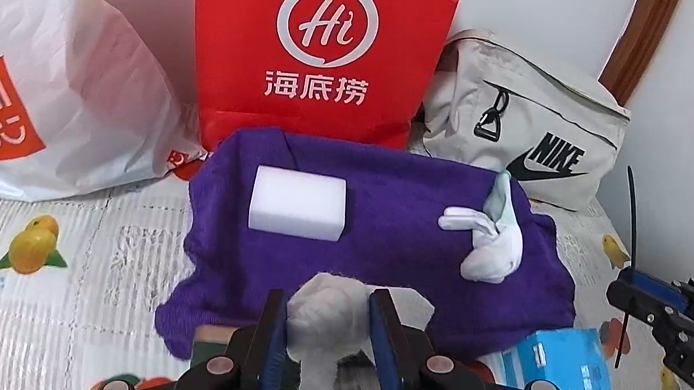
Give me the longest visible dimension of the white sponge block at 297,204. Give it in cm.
It's 8.0 cm long.
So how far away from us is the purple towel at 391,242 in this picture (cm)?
The depth is 32.7 cm.
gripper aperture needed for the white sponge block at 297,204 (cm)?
About 5.6 cm.
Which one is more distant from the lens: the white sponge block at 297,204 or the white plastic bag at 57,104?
The white sponge block, I'd say.
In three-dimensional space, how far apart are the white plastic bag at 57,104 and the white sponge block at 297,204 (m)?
It's about 0.207 m.
